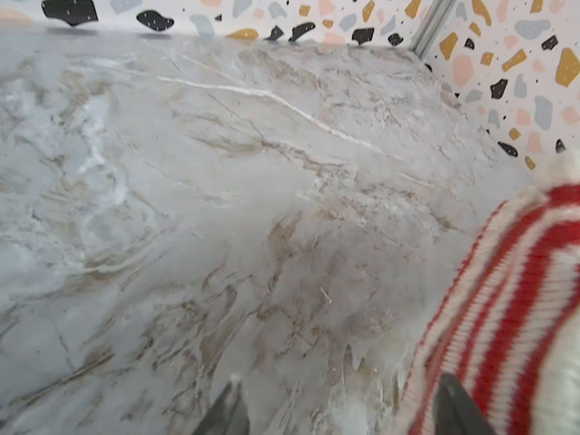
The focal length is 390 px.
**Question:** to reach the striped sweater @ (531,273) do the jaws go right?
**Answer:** Yes.

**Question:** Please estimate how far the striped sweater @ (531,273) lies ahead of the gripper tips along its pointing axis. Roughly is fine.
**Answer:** About 4 centimeters.

